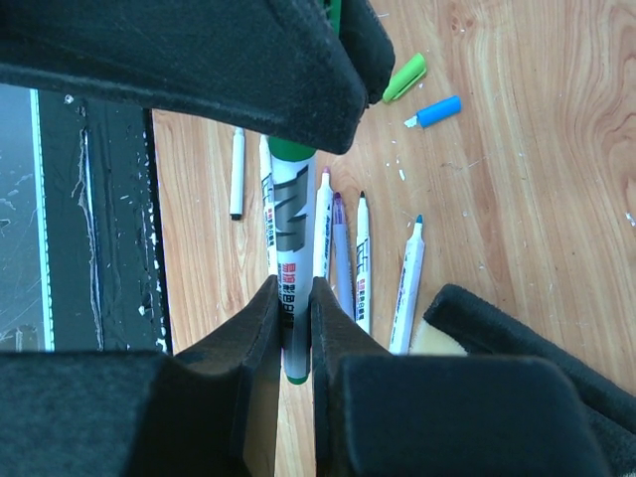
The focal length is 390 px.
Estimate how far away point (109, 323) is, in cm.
34.4
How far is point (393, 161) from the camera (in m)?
0.296
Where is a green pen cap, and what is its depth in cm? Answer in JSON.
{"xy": [413, 70], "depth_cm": 28.8}
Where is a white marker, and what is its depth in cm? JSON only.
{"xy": [325, 194], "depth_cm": 29.9}
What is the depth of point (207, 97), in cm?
7.0
